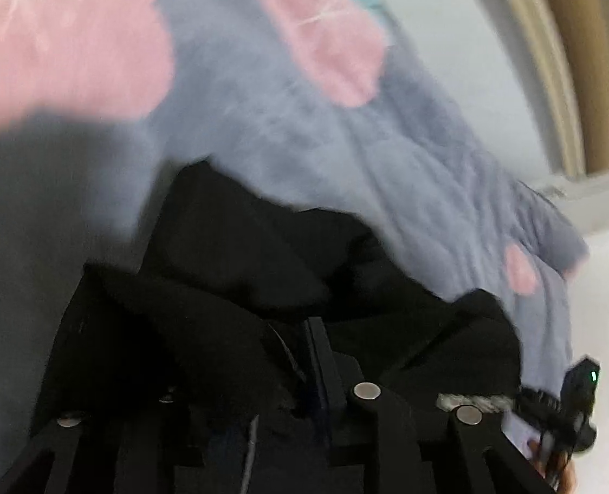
<question>How much farther from the viewer is pixel (545, 231) than pixel (33, 242) in millimeters? Number only.</question>
<answer>585</answer>
<question>Where along the depth axis is pixel (401, 98), counting from the camera in millimeters? Number only.</question>
<answer>385</answer>
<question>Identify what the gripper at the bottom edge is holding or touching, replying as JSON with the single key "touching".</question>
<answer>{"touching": "dark fabric"}</answer>
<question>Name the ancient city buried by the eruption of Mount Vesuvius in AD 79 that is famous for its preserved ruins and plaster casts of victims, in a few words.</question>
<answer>Pompeii</answer>
<question>What's the straight distance from pixel (401, 98) over to pixel (545, 231) in millimeters? Number only.</question>
<answer>594</answer>
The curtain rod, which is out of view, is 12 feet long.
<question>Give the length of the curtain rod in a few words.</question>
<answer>12 feet</answer>
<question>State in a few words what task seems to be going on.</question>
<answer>Handling or folding a garment</answer>
<question>What's the camera depth reading for the fuzzy grey blanket at pixel (332, 132) in millimeters? Number only.</question>
<answer>272</answer>
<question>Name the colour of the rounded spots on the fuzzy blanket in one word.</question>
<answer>Pink</answer>
